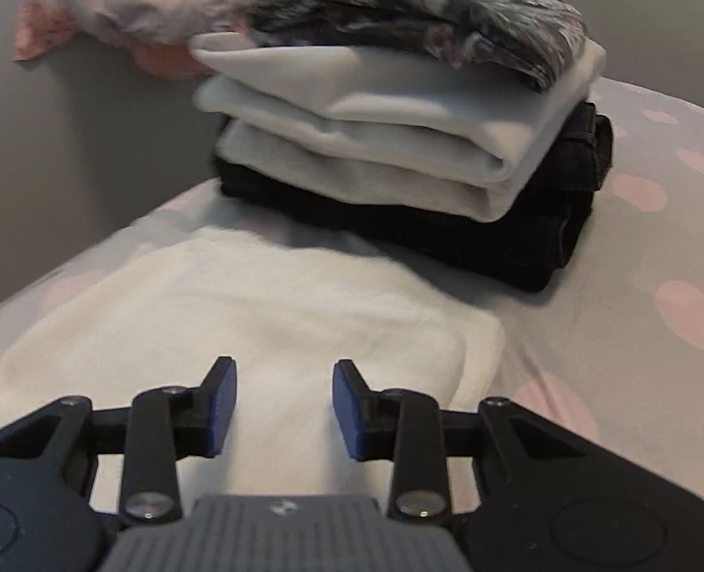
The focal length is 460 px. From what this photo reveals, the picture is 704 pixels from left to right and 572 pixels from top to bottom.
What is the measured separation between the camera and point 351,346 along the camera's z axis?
18.6 cm

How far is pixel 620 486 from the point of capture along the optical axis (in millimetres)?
60

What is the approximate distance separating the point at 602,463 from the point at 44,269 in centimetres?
134.5

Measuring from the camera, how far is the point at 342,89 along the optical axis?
0.276 metres

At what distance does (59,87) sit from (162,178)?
0.427 meters

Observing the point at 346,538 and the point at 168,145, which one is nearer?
the point at 346,538

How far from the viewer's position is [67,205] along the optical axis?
1057 mm

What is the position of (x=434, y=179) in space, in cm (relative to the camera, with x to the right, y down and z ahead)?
(5.3, -6.6, 28.6)

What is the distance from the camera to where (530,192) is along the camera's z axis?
0.297 meters

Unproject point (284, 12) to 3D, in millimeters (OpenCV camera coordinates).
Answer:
(-44, -199, 294)

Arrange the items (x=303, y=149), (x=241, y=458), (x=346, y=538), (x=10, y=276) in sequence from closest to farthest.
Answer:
(x=346, y=538) < (x=241, y=458) < (x=303, y=149) < (x=10, y=276)

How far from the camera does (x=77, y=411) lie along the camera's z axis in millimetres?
79

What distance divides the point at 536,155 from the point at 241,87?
0.736 ft

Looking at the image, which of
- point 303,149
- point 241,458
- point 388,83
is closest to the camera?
point 241,458

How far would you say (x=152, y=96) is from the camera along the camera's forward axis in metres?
1.101

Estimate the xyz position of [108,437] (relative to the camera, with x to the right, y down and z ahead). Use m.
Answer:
(-0.049, 0.033, 0.083)

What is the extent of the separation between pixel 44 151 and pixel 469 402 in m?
1.162

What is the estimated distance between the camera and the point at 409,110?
24.8 centimetres

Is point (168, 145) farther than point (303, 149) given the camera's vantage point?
Yes

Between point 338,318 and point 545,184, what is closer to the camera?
point 338,318

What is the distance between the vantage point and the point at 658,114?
62.8 centimetres

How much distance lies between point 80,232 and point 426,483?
1.311 metres

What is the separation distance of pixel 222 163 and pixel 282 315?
0.880ft
